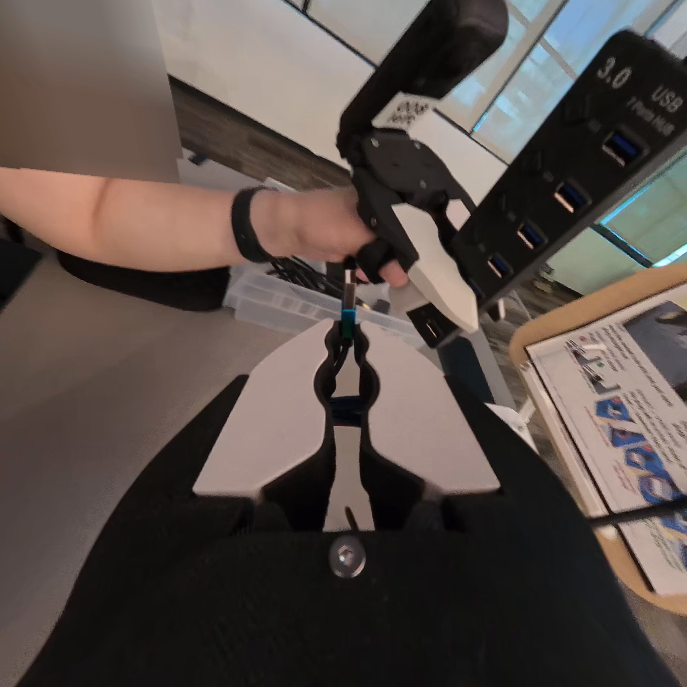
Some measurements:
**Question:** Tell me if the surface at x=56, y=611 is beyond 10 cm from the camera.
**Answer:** yep

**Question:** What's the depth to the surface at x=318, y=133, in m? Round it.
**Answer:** 2.50 m

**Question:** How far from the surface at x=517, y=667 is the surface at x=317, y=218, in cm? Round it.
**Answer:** 25 cm

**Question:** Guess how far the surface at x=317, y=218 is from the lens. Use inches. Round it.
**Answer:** 9 in

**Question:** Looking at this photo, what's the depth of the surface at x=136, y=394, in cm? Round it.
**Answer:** 31 cm

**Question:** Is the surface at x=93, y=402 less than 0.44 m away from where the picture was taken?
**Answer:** yep

